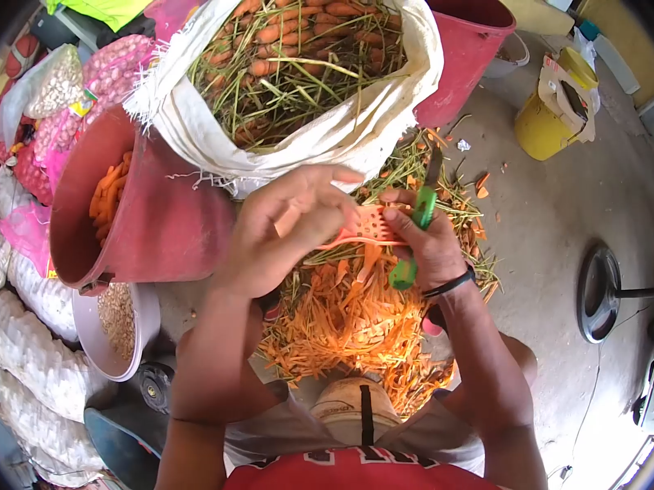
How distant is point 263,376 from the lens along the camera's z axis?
2.501 ft

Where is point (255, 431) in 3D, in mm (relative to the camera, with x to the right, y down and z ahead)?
(-111, 285, 298)

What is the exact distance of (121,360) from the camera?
68.5 centimetres

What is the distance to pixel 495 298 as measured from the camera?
73.4cm

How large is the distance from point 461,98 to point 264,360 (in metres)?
1.11

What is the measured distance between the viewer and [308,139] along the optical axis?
0.30 m

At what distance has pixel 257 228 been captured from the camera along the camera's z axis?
177 mm

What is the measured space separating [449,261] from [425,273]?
31mm

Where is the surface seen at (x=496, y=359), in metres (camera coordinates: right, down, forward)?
(0.194, 0.129, 0.218)

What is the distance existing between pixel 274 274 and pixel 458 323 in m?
0.21

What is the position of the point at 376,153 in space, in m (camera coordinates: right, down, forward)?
(0.092, -0.173, 0.447)

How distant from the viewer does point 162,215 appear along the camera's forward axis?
1.435 ft

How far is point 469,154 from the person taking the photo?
819mm

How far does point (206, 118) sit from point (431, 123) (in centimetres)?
81.8

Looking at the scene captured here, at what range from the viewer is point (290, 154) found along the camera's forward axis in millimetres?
302

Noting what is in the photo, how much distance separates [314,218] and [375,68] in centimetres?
35.1

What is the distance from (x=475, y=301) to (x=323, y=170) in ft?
0.69

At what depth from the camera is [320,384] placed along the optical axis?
74.9 centimetres
